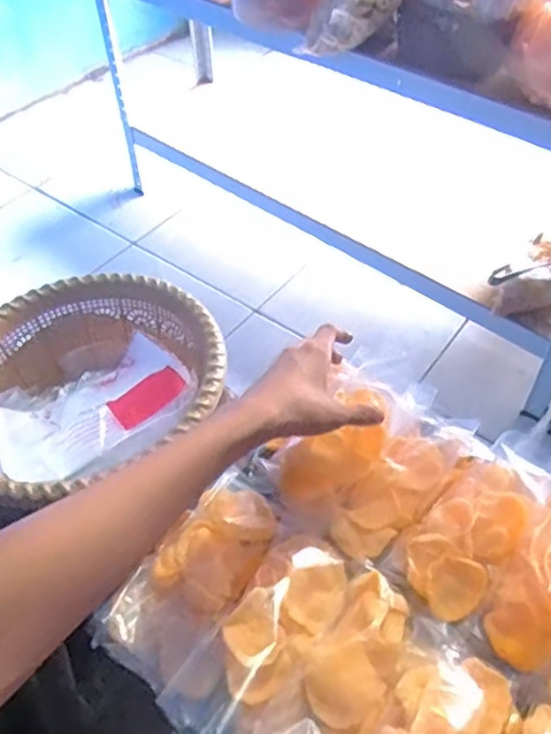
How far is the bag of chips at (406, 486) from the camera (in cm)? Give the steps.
Opposite edges: (452, 428), (350, 556)
Physical size ≈ 16.2 cm
Size in the image = √((452 − 350)² + (556 − 428)²) = 164 px
Focal length ≈ 650 px
Distance = focal length × physical size / size in the image = 650 × 16.2 / 164 = 64.2 cm
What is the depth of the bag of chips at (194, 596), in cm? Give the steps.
Opposite edges: (267, 481), (110, 655)
Physical size ≈ 21.3 cm
Size in the image = √((267 − 110)² + (655 − 481)²) = 234 px
Distance = focal length × physical size / size in the image = 650 × 21.3 / 234 = 59.2 cm
